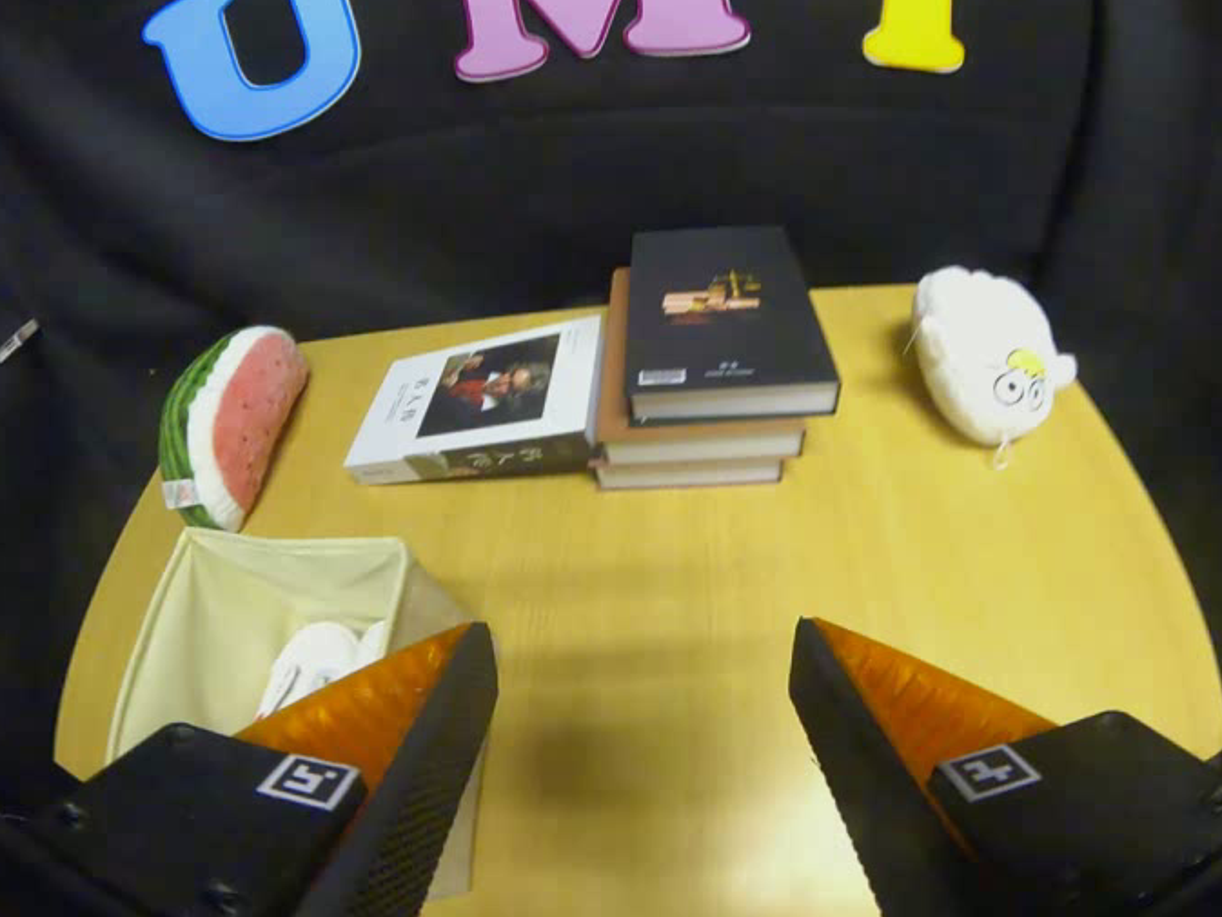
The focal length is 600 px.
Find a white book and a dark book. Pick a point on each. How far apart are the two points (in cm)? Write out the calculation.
White book: pixel (478, 404), depth ~ 55.9 cm
Dark book: pixel (727, 320), depth ~ 52.2 cm
Offset across the image ~ 24.8 cm
Depth offset = 55.9 - 52.2 = 3.7 cm
Distance = sqrt(offset across the image**2 + depth offset**2) = sqrt(24.8**2 + 3.7**2) = 25.1 cm
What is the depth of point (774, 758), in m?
0.332
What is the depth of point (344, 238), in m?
0.750
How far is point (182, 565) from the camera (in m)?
0.307
